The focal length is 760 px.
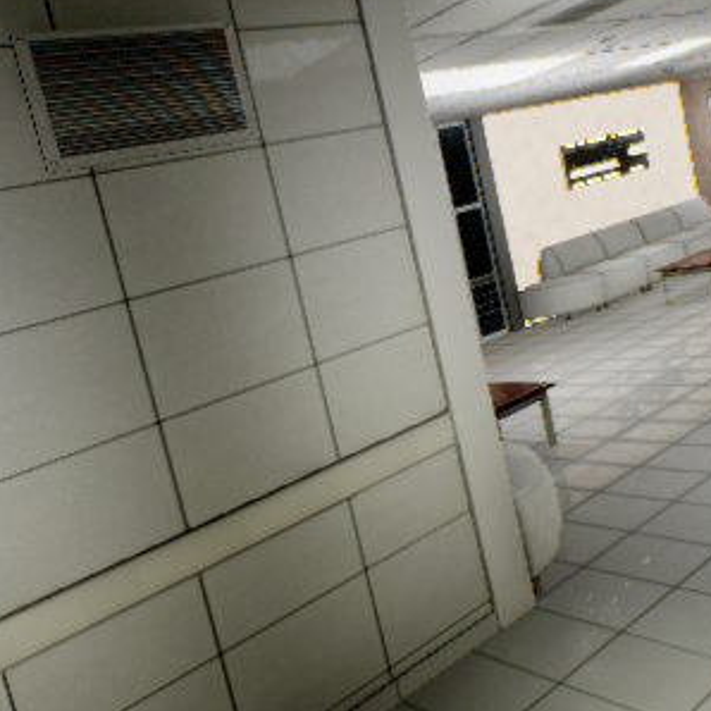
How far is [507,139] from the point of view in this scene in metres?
12.5

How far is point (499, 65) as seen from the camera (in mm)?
7616

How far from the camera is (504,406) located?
632 centimetres

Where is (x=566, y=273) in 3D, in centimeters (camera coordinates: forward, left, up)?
(1287, -316, 130)

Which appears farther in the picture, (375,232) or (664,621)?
(664,621)

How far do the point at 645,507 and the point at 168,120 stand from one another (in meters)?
3.93

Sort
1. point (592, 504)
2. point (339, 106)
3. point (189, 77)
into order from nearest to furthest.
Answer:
point (189, 77) → point (339, 106) → point (592, 504)

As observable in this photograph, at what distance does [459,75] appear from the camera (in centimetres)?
748

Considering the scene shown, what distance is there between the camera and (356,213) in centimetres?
359

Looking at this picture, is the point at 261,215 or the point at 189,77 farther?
the point at 261,215

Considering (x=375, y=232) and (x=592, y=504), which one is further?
(x=592, y=504)

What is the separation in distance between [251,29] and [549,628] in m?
3.18

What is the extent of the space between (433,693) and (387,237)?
213cm

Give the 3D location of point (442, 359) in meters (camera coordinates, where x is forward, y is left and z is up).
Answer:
(3.90, -0.39, -0.01)

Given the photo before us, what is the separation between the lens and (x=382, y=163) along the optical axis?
12.2ft

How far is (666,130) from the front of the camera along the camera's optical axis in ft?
51.2

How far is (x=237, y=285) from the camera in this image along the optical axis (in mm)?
3136

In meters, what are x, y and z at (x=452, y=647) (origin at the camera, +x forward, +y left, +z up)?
(3.89, -0.43, -1.42)

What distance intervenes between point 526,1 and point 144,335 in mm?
3756

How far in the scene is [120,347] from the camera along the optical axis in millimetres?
2770

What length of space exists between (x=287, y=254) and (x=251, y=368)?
0.53 meters

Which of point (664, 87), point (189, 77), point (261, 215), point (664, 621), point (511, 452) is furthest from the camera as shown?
point (664, 87)

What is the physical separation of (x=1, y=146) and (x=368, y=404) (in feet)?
6.39
